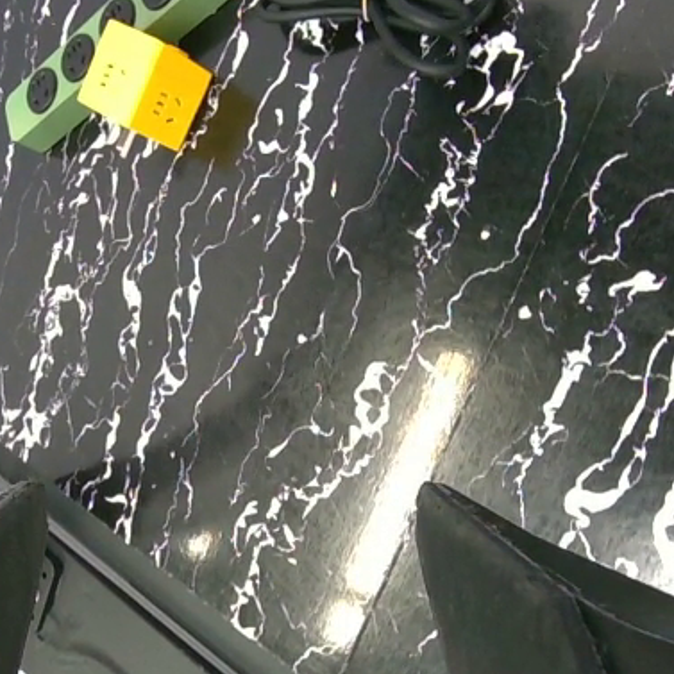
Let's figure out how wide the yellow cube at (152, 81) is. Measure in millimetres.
Best guess: 80 millimetres.
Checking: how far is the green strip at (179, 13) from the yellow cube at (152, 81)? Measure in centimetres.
The distance is about 7.0 centimetres.
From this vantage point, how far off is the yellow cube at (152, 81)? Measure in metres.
Somewhere near 0.461 metres.
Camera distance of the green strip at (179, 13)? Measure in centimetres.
About 48.9 centimetres.
